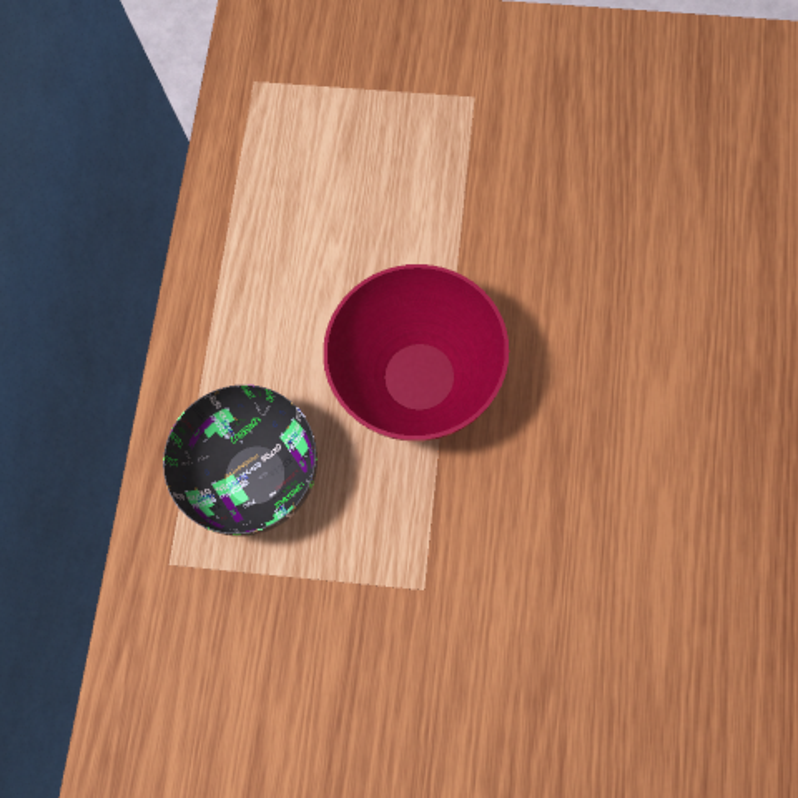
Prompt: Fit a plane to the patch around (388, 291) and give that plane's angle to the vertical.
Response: 24°

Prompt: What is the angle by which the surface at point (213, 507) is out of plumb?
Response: 42°

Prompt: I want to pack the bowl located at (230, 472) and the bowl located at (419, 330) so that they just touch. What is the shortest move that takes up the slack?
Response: 4.1 cm

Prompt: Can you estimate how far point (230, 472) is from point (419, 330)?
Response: 28.3 cm

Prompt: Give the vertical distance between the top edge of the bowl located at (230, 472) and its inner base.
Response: 8.8 cm

